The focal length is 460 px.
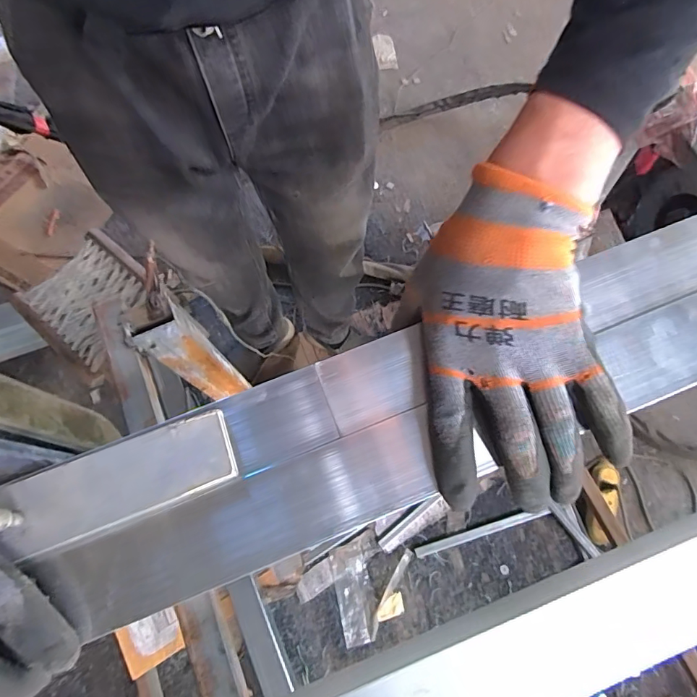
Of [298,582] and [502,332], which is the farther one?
[298,582]

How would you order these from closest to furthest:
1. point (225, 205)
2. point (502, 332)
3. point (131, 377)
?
point (502, 332), point (131, 377), point (225, 205)

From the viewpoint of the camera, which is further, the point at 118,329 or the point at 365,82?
the point at 365,82

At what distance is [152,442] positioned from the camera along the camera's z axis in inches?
11.13

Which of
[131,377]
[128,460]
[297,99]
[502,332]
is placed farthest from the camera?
[297,99]

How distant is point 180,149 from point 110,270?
0.669 meters

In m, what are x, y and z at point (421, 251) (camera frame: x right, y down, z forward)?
(0.215, -0.283, 1.322)

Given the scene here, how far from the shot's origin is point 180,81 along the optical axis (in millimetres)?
457

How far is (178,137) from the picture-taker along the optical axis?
51.0 cm

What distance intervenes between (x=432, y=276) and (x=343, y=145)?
0.391 m

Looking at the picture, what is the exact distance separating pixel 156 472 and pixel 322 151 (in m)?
0.464

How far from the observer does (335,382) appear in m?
0.293

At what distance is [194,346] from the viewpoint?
0.526m

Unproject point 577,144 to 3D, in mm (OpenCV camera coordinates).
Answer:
(123, -109, 239)

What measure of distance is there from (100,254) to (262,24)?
32.58 inches

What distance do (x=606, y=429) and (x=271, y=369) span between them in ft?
3.211

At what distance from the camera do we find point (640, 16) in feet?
0.737

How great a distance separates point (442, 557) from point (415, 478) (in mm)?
868

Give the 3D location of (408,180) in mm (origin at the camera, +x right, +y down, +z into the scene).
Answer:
(188, -525, 1416)

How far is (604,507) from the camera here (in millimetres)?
1014

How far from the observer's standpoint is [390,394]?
0.292 metres

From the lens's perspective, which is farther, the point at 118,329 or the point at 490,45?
the point at 490,45

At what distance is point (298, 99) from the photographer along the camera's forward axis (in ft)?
1.733
